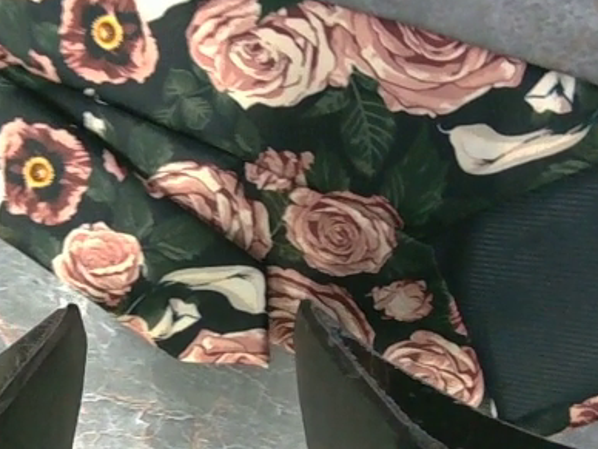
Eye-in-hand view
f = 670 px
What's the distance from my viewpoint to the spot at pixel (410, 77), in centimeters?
13.6 centimeters from the camera.
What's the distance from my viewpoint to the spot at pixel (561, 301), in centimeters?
14.6 centimeters from the camera.
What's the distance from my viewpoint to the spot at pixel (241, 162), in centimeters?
14.2 centimeters from the camera.
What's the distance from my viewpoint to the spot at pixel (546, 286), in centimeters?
14.5 centimeters from the camera.
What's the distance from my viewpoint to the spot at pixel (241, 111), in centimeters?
13.7 centimeters from the camera.
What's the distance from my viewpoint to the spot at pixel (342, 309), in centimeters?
14.8 centimeters from the camera.
